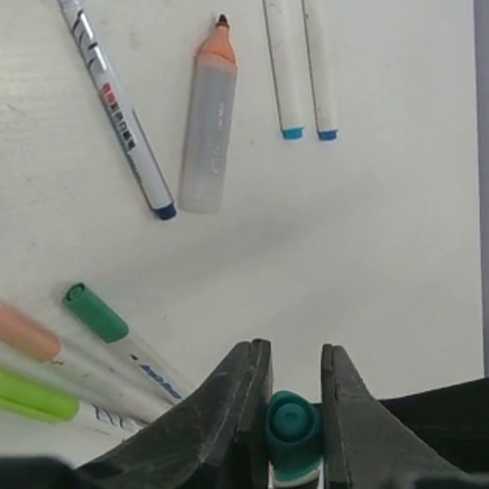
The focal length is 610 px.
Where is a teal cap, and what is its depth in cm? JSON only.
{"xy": [80, 301], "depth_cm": 25.7}
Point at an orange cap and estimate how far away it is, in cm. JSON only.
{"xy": [3, 321], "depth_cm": 22.8}
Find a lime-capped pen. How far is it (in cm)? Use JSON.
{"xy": [7, 390], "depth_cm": 23.0}
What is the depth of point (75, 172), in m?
0.258
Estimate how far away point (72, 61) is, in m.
0.252
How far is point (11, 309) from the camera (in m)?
0.234
